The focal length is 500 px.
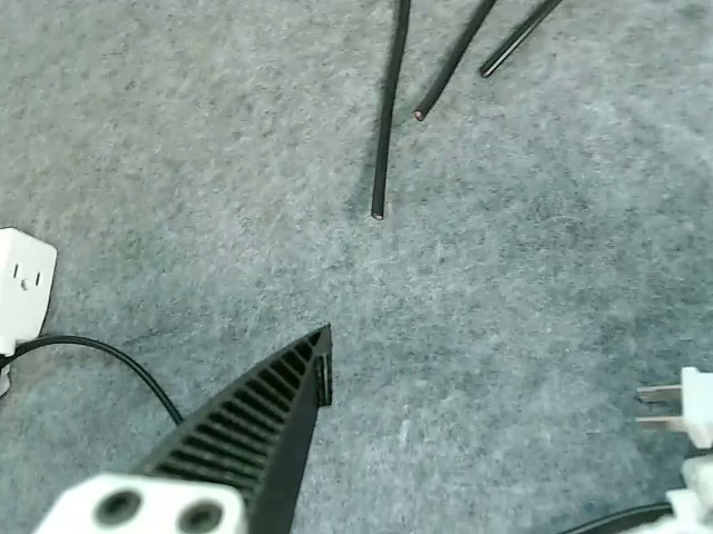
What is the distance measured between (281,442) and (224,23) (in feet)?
0.762

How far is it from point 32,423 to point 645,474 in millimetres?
253

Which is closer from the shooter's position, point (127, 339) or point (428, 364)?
point (428, 364)

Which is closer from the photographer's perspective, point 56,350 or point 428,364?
point 428,364

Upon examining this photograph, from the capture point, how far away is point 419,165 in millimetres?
211

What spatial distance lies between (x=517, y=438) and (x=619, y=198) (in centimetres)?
9.6

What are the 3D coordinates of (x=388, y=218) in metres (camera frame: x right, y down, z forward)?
(0.014, -0.020, 0.209)

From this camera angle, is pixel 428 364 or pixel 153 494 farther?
pixel 428 364

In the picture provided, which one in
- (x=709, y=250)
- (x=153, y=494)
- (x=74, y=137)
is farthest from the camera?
(x=74, y=137)

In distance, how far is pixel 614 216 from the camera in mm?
186

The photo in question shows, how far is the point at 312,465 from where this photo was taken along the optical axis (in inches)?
7.66

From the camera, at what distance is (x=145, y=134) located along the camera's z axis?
0.836ft

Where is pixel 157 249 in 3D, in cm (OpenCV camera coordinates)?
(-9.3, -0.8, 23.6)

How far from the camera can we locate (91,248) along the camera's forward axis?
0.247 m

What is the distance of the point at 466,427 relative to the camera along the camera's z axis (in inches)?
7.20

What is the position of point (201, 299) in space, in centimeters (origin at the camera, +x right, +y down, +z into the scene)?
(-6.9, 1.4, 22.4)

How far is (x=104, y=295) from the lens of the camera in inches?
9.38

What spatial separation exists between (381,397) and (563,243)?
0.090 meters

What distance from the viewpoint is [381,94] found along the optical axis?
224 millimetres

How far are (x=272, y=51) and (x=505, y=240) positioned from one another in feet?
0.478

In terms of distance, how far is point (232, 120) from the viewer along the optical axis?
0.243 m

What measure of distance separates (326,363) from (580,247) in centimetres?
11.4

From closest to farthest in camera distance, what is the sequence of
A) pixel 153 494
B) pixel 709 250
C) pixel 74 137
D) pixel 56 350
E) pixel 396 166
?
pixel 153 494, pixel 709 250, pixel 396 166, pixel 56 350, pixel 74 137
